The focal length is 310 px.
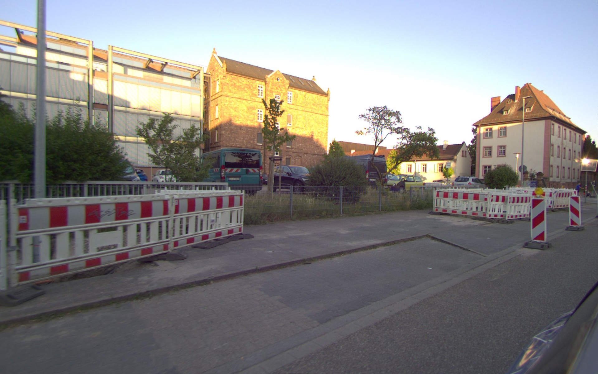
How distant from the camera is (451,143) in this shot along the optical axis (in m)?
64.4

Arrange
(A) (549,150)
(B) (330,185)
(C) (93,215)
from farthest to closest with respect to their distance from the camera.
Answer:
(A) (549,150) → (B) (330,185) → (C) (93,215)

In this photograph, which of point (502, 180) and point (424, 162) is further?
point (424, 162)

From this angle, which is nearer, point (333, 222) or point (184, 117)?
point (333, 222)

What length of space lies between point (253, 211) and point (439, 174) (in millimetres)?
61780

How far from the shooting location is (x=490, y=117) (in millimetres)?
56015

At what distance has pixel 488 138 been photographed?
55.8 metres

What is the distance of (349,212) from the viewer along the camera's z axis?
40.6 feet

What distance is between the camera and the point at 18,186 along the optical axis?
7085 mm

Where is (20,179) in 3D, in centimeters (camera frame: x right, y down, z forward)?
(-608, -9, 685)

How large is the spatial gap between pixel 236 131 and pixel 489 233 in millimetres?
44751

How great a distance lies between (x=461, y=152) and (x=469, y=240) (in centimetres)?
6085

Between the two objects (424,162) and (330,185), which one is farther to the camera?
(424,162)

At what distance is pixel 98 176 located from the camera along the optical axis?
325 inches

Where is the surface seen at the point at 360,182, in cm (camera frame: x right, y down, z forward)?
(291, -3, 1375)

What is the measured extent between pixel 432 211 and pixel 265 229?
9391 mm

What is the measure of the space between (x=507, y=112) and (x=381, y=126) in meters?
51.0

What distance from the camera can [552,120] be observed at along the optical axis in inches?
1913

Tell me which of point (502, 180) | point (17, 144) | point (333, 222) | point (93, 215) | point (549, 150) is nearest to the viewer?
point (93, 215)

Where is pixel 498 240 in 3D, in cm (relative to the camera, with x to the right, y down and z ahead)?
(530, 142, 805)

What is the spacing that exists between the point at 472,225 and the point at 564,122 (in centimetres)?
5929

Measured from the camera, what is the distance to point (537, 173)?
45905mm

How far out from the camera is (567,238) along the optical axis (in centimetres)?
862
